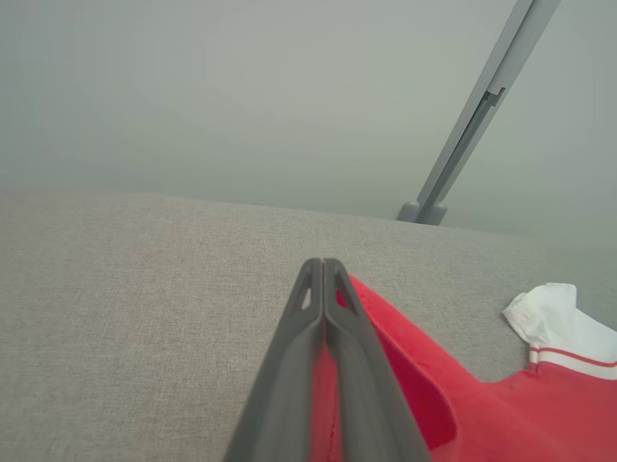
The spot at pixel 278,163 has a depth from the camera of 60.6cm.
In terms of distance to the camera, between the spot at pixel 355,240 and the spot at pixel 172,140 the larger belongs to the spot at pixel 172,140.
The distance from the camera to the spot at pixel 340,15 exceeds that to the spot at pixel 169,226 by 15.7cm.
